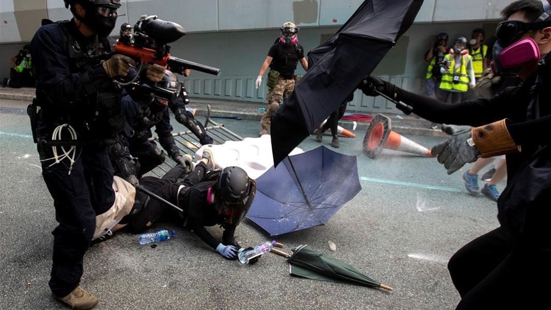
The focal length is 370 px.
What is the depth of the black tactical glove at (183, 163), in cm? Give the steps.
Edge pixels: (177, 155), (192, 170)
Physical size: about 22.2 cm
Size in pixels = sqrt((192 - 177)^2 + (170 - 155)^2) = 21 px
Depth = focal length * physical size / size in pixels = 370 * 22.2 / 21 = 391.1 cm
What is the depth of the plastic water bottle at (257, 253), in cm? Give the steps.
Edge pixels: (237, 255), (277, 243)
Physical size: about 32.1 cm
Size in pixels = sqrt((277 - 237)^2 + (255 - 243)^2) = 42 px
Depth = focal length * physical size / size in pixels = 370 * 32.1 / 42 = 282.8 cm
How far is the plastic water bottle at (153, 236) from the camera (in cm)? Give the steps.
Edge pixels: (137, 240), (174, 233)
Physical size: about 31.3 cm
Size in pixels = sqrt((174 - 137)^2 + (240 - 233)^2) = 38 px
Depth = focal length * physical size / size in pixels = 370 * 31.3 / 38 = 304.8 cm
